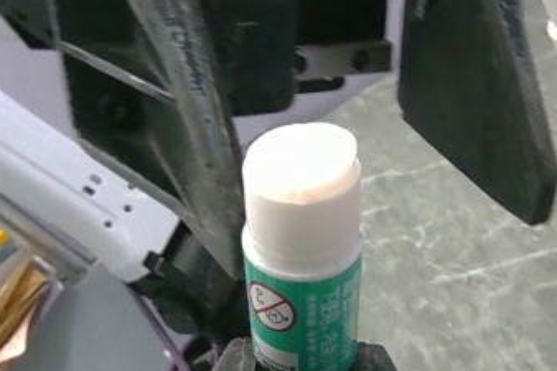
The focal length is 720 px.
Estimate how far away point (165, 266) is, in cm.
52.9
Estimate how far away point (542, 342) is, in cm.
49.8
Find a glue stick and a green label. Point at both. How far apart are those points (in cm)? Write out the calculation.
Glue stick: at (300, 172), depth ≈ 10.2 cm
Green label: at (300, 309), depth ≈ 11.3 cm
Offset across the image ≈ 2.0 cm
Depth offset = 11.3 - 10.2 = 1.1 cm
Straight-line distance = √(offset across the image² + depth offset²) = √(2.0² + 1.1²) = 2.3 cm
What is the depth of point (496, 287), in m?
0.55
